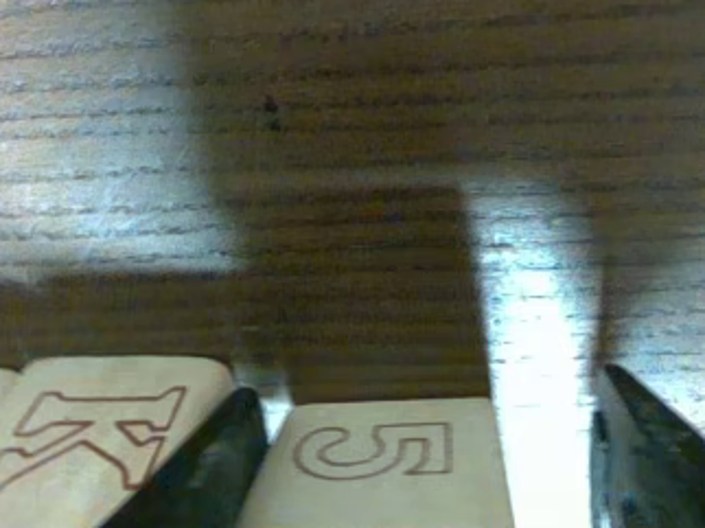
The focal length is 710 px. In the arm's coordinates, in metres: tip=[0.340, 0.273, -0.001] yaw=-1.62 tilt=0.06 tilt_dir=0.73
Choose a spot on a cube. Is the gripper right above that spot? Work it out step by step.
Cube: pixel (377, 500)
Where the gripper would land: (409, 441)
Error right in the picture: about -0.003 m
Error up in the picture: about 0.005 m (measured parallel to the ground, though from here the point appears below the landing spot)
Picture right, in the arm's axes = (cos(yaw), sin(yaw)) = (cos(-1.62), sin(-1.62)) = (-0.049, -0.999)
Picture up, in the arm's axes = (-sin(yaw), cos(yaw)) = (0.999, -0.049)
Move = error right * picture right + error up * picture up = -0.003 * (-0.049, -0.999) + 0.005 * (0.999, -0.049) = (0.005, 0.003) m
Goal = tip + move = (0.340, 0.273) + (0.005, 0.003) = (0.345, 0.276) m
Length of the move = sqrt(0.005^2 + 0.003^2) = 0.006 m
Lined up (within 0.02 m)? 0.006 < 0.02, so yes
